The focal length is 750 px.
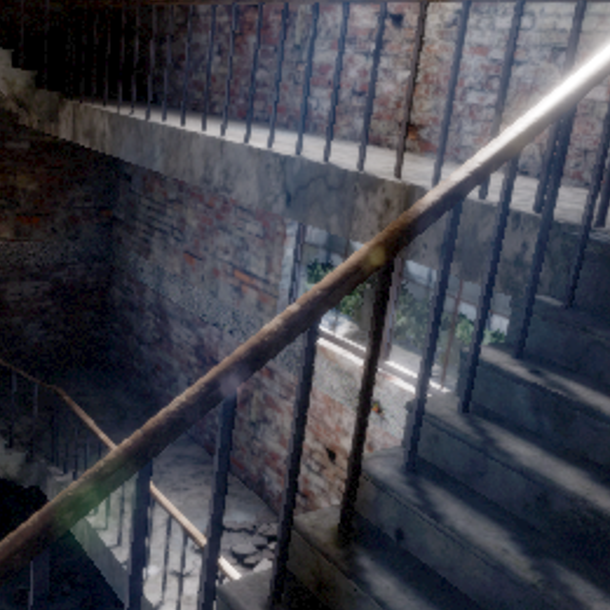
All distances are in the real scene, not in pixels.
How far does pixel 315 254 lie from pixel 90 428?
25.0 m

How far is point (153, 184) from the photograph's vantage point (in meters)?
8.66

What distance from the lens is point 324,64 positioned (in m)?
6.12

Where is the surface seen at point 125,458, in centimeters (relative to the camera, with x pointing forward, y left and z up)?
(150, 36, -31)

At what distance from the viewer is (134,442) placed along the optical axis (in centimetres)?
153

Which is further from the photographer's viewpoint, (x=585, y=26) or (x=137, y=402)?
(x=137, y=402)

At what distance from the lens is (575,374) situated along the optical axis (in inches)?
86.0

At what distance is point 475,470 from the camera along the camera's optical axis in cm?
203

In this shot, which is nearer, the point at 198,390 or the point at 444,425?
the point at 198,390

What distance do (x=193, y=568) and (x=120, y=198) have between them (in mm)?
4983

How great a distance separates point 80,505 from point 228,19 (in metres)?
6.54

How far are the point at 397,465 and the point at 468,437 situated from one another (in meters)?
0.22

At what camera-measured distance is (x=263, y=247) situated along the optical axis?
6980mm

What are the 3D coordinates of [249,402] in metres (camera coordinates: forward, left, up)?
(7.35, 0.53, -0.96)

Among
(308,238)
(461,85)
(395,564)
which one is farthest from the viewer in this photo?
(308,238)

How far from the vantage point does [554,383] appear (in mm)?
2081

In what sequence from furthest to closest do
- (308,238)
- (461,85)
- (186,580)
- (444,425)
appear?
(308,238) → (186,580) → (461,85) → (444,425)

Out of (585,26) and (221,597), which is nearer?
(221,597)

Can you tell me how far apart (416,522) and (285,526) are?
349 millimetres

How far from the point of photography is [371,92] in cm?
353

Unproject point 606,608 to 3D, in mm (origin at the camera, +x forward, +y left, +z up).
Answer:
(1596, -648, -653)

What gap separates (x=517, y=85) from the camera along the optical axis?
467cm

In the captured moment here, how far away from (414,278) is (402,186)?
2485 centimetres
